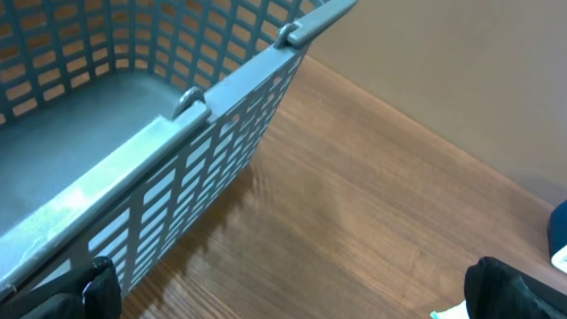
**Question:** The surface at x=243, y=165 or the surface at x=189, y=310, farther from camera?
[a] the surface at x=189, y=310
[b] the surface at x=243, y=165
**Answer:** b

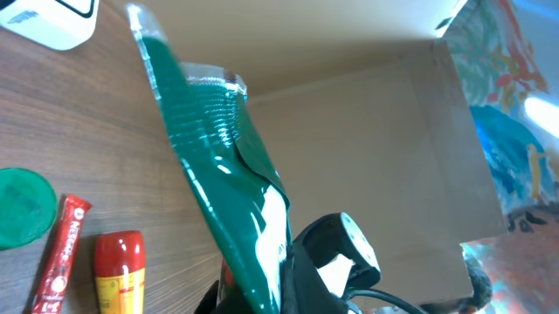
**Question:** The surface at x=18, y=216 or the surface at x=118, y=85, farther from camera?
[a] the surface at x=118, y=85
[b] the surface at x=18, y=216
**Answer:** a

